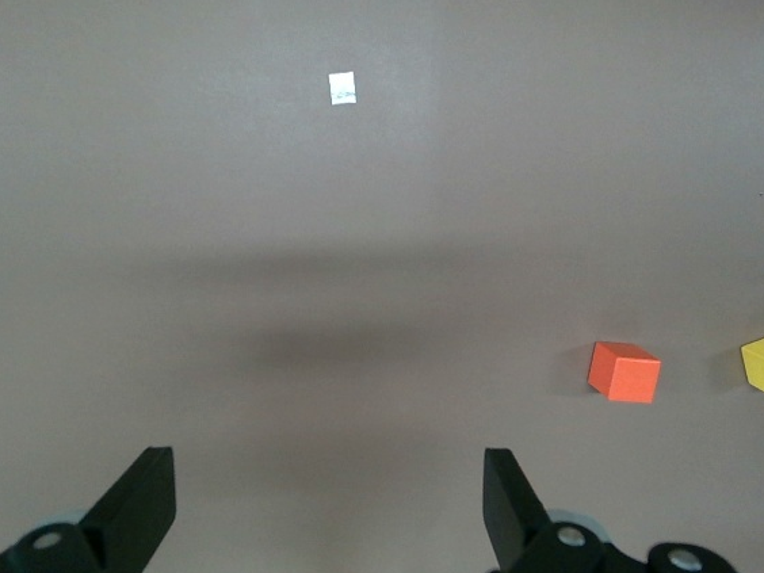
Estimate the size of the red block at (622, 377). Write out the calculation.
True size: about 6.5 cm
Edges: (618, 400), (630, 344)
Apparent size = sqrt((630 - 618)^2 + (400 - 344)^2) = 57 px
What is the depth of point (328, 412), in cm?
58.7
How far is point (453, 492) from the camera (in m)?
0.62
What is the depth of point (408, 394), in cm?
58.9
